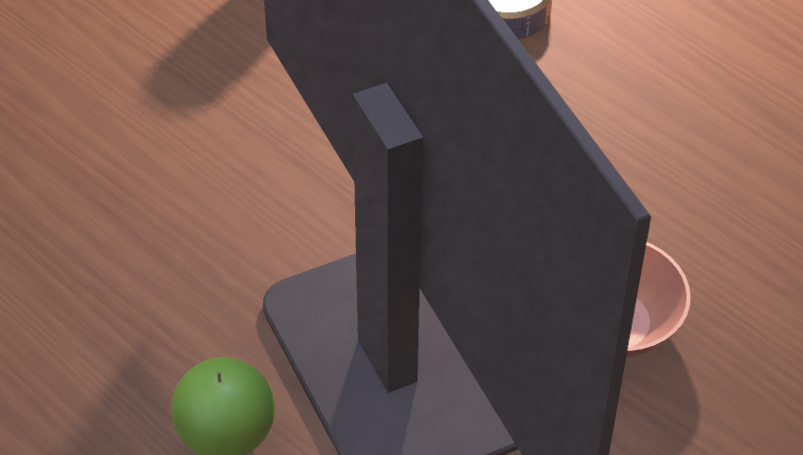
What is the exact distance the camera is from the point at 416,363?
1.29 m

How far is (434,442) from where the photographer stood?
127.2 centimetres

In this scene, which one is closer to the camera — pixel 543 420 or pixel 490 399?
pixel 543 420

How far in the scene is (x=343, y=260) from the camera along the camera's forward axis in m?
1.39

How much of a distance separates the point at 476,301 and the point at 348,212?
333 mm

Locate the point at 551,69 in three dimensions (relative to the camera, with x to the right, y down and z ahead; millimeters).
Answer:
(135, -142, 1544)

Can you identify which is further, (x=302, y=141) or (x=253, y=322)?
(x=302, y=141)

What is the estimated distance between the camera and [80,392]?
1.31 meters

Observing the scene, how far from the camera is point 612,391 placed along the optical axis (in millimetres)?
957

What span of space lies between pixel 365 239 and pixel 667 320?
0.892ft

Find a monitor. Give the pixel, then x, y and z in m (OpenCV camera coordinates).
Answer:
[458, 230], at (0.037, 0.002, 1.103)

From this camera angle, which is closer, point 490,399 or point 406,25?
point 406,25

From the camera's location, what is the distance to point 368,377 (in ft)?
4.30

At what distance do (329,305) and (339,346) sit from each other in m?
0.04

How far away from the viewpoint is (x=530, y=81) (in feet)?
2.99

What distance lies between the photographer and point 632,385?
4.327 ft

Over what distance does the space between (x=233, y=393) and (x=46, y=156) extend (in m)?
0.35

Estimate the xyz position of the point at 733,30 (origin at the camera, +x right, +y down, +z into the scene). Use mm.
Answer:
(306, -181, 1579)
